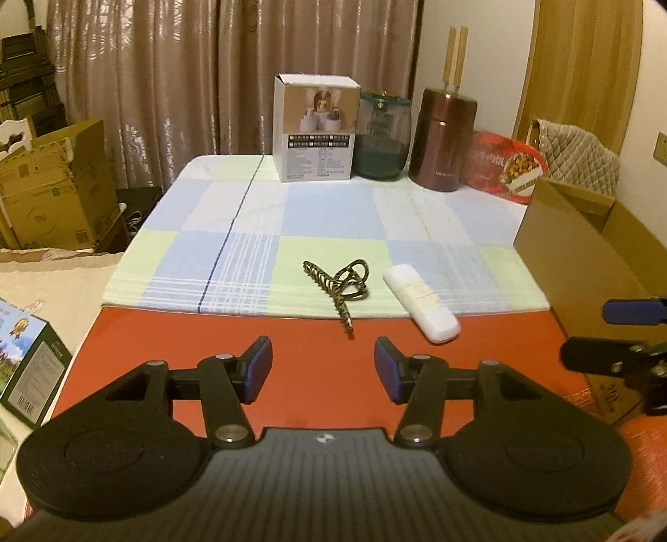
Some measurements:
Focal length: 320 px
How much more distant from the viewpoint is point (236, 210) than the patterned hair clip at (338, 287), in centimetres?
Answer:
approx. 14.1 centimetres
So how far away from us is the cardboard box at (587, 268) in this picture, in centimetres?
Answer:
approx. 28.4 centimetres
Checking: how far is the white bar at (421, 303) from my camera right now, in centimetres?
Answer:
approx. 32.7 centimetres
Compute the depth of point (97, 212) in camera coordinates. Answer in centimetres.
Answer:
approx. 85.2 centimetres
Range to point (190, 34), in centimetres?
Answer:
approx. 99.2 centimetres
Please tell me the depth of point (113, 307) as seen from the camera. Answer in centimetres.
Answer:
approx. 30.0 centimetres
